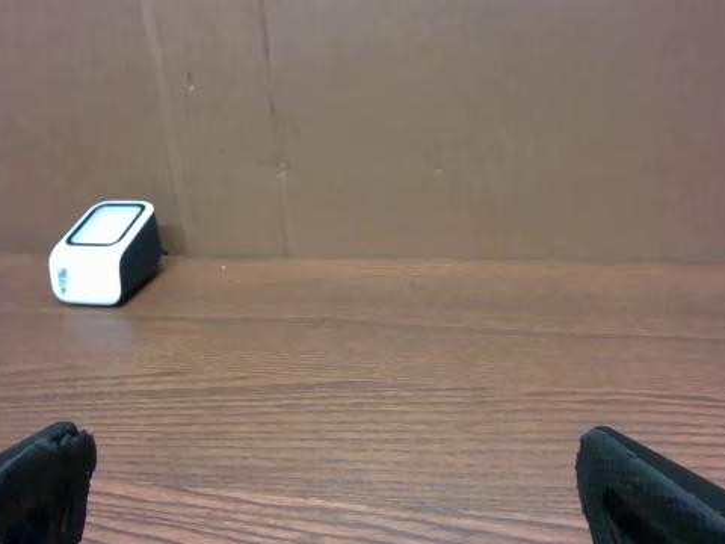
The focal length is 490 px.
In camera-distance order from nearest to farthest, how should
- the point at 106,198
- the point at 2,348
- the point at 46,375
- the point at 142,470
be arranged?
the point at 142,470 < the point at 46,375 < the point at 2,348 < the point at 106,198

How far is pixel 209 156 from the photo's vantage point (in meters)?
0.619

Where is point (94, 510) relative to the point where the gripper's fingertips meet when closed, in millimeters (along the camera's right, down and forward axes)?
(-166, 116, 207)

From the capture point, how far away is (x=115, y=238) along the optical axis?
55.1 cm

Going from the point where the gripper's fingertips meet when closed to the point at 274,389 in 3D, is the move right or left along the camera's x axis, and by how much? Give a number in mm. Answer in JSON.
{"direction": "left", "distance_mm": 71}

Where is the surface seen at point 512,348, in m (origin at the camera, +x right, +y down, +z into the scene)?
(0.137, 0.070, 0.455)

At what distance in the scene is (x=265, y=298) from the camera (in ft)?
1.825

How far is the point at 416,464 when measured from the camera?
13.07 inches

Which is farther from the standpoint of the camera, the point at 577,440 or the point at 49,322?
the point at 49,322

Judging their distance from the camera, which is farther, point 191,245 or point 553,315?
point 191,245

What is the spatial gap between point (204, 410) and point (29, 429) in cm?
13.5

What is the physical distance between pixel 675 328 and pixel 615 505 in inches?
18.45

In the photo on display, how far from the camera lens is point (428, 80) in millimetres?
553

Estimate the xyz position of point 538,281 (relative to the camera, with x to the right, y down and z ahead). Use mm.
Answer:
(203, 11, 575)

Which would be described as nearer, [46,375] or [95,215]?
[46,375]

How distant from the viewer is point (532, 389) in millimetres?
400

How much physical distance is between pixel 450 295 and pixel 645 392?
212 mm

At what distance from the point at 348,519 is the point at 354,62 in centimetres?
46.5

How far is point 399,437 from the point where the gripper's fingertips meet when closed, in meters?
0.276

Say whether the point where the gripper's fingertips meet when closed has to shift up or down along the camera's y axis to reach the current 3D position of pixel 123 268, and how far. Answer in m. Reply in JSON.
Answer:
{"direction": "up", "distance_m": 0.039}

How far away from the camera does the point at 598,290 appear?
1.807 ft

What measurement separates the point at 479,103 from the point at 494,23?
0.082 m

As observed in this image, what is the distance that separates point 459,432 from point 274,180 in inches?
15.67

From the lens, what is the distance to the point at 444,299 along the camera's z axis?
0.540 meters

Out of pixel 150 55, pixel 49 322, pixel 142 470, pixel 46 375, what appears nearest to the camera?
pixel 142 470

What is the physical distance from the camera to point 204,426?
1.212 ft

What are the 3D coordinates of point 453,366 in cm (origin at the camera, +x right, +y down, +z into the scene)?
(8.0, 8.3, 43.3)
